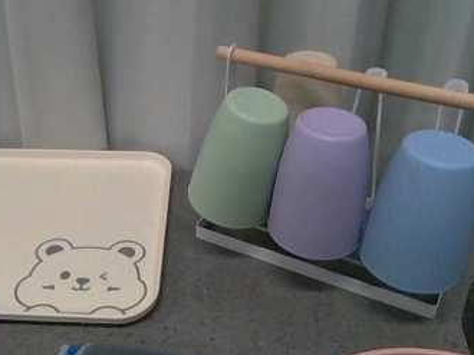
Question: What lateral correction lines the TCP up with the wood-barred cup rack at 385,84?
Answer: Just about 6.7 inches right.

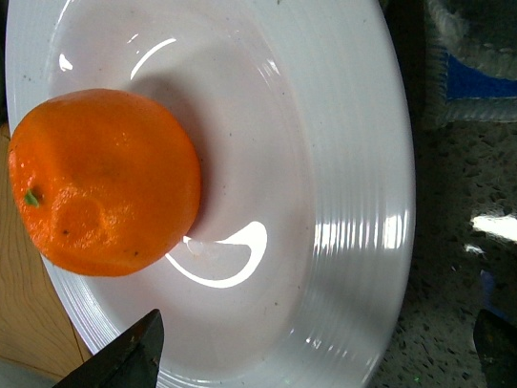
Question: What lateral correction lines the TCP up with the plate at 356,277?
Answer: Just about 0.5 inches right.

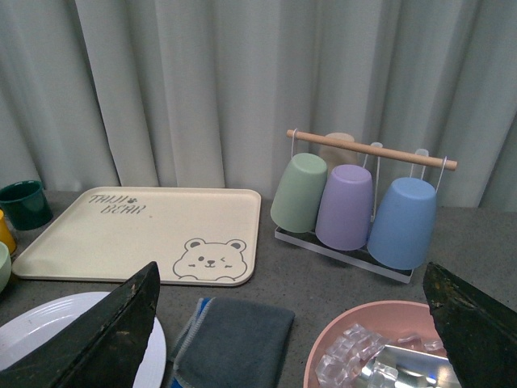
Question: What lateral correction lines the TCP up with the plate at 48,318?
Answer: Just about 10.7 inches left.

